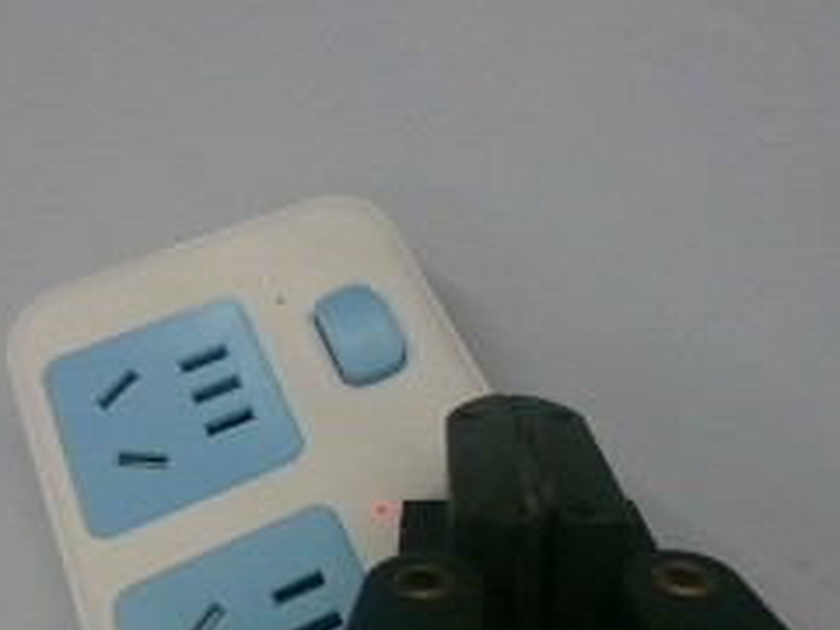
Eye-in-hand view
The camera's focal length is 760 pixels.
> If I tell you to grab whichever is farther right in the image, which do you take, the blue switch or the blue sockets?
The blue switch
> If someone blew on the blue sockets from the side facing away from the middle of the photo, which way would it drift in the image, left or right?
Right
> Photographed from the same distance, which would take up fewer pixels in the image, the blue sockets or the blue switch?
The blue switch
> Which of the blue sockets or the blue switch would be the wrong answer to 'which is bigger in real life?'
The blue switch
